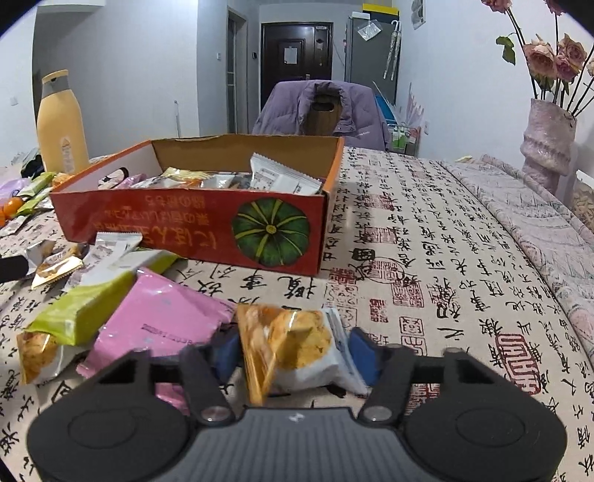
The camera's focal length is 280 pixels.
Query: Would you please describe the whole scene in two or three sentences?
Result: A table covered with a cloth printed with dark characters and red seal marks holds an open box and a number of small wrapped packets. A black gripper is in the foreground, with a shiny packet between its jaws. Behind the table are a chair with a purple garment over it, pale walls, a dark door and a vase of pink flowers.
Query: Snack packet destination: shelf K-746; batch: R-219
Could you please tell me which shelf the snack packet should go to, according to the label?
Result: The snack packet should go to shelf K-746.
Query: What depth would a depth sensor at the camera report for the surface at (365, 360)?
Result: 10.7 cm
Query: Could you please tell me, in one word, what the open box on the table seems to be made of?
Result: Cardboard
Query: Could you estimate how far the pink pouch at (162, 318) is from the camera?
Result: 14.3 cm
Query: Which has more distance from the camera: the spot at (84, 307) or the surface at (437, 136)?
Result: the surface at (437, 136)
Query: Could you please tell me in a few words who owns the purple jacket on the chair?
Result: Sorry, the photo can't show that.
